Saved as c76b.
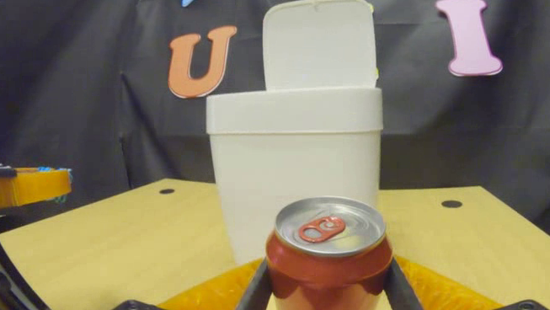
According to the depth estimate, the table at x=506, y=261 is twenty-eight centimetres from the camera.
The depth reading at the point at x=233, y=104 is twenty-nine centimetres.
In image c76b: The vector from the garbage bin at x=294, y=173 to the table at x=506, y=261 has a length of thirty-nine centimetres.
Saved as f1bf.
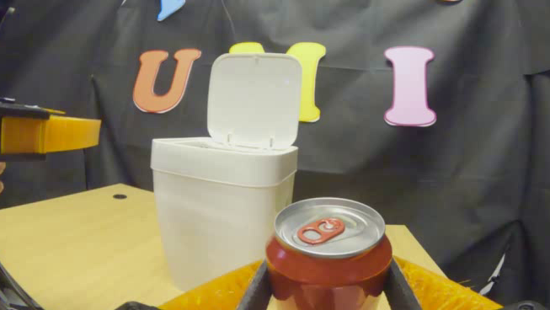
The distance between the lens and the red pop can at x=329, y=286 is ten centimetres.
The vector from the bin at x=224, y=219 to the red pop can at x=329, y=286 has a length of twenty-eight centimetres.
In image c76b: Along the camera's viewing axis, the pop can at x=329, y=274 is ten centimetres out.
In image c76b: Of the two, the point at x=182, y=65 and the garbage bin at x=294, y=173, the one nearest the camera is the garbage bin at x=294, y=173.
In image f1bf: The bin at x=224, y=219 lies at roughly thirty-six centimetres from the camera.
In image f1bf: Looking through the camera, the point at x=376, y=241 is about eleven centimetres away.
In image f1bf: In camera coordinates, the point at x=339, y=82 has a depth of eighty-four centimetres.
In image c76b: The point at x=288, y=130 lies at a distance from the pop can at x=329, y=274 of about nineteen centimetres.
